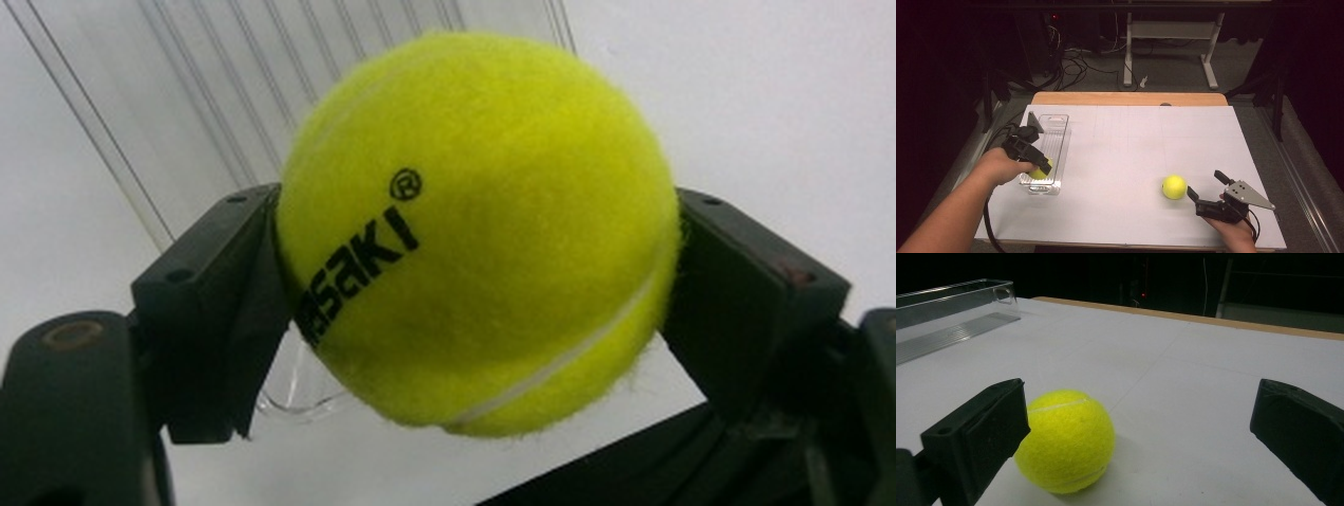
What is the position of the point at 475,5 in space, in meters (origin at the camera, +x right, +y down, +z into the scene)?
(0.009, -0.082, 0.178)

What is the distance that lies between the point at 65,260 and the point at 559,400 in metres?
0.172

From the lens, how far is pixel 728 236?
0.284ft

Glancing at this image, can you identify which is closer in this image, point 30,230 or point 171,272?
point 171,272

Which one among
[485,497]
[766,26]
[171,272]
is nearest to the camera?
[171,272]

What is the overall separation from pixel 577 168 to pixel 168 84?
0.144 m

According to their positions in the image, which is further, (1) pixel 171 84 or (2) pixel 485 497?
(2) pixel 485 497

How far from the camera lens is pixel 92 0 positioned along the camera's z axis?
0.508 ft

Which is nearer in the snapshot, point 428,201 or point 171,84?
point 428,201

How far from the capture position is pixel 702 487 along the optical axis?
0.328m

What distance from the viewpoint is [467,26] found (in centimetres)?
17.9

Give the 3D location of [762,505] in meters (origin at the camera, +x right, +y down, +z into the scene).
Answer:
(0.193, 0.155, 0.330)

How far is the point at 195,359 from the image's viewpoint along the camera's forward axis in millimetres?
74

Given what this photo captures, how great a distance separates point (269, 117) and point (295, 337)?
8.1 centimetres

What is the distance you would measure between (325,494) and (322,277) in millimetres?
171

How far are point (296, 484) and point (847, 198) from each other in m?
0.266

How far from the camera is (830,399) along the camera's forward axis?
0.075 m

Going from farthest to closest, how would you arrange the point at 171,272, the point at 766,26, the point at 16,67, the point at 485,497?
the point at 485,497 > the point at 766,26 > the point at 16,67 > the point at 171,272

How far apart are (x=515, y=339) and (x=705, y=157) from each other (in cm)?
17.1

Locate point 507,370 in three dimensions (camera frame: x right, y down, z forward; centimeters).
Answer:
(0.9, 1.8, 8.0)

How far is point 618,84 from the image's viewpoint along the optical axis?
197mm

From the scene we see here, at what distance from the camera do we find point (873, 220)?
240 mm

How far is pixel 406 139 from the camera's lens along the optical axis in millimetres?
80
